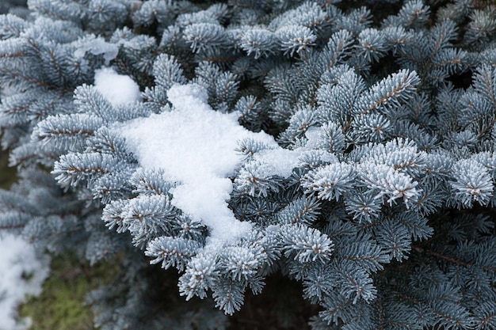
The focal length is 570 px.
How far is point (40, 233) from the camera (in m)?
0.797
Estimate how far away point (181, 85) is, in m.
0.665
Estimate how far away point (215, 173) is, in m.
0.594
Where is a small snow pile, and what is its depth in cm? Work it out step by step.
Position in the image: (194, 157)
Edges: (167, 93), (238, 236)
Apparent size = sqrt((238 - 167)**2 + (236 - 93)**2) = 160 px
Real size ~ 17.0 cm
Distance = focal length * real size / apparent size = 570 * 17.0 / 160 = 60.6 cm
